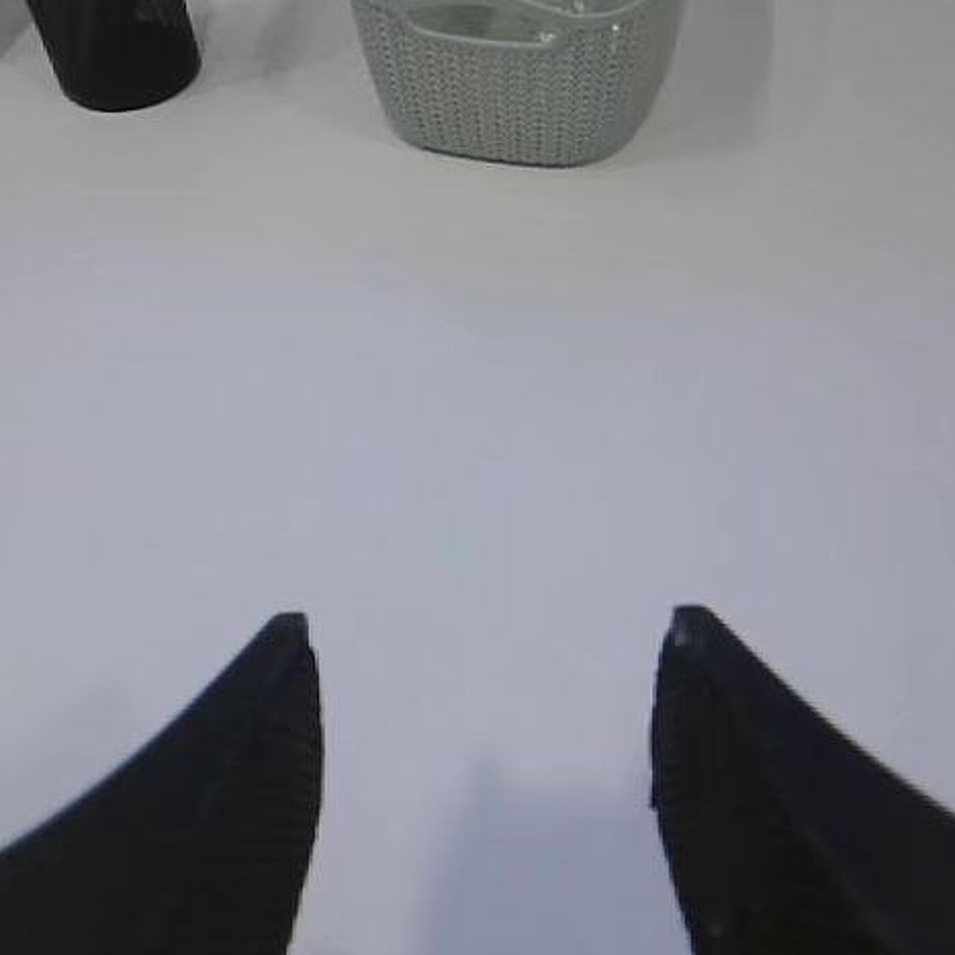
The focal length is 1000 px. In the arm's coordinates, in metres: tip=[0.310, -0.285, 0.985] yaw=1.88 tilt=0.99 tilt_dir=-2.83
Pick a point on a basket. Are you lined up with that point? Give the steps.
Basket: pixel (516, 68)
Going straight down, the gripper lands at: (473, 901)
Error right in the image ≈ 0.024 m
Error up in the image ≈ 0.346 m
Image right, in the arm's axes = (cos(yaw), sin(yaw)) = (cos(1.88), sin(1.88)) = (-0.304, 0.953)
Image up, in the arm's axes = (-sin(yaw), cos(yaw)) = (-0.953, -0.304)
Move = error right · image right + error up · image up = 0.024 · (-0.304, 0.953) + 0.346 · (-0.953, -0.304) = (-0.337, -0.082) m
New position = tip + move = (0.310, -0.285) + (-0.337, -0.082) = (-0.027, -0.367) m
Distance to move = √((-0.337)² + (-0.082)²) = 0.347 m
Lined up (within 0.02 m)? 0.347 ≥ 0.02, so no
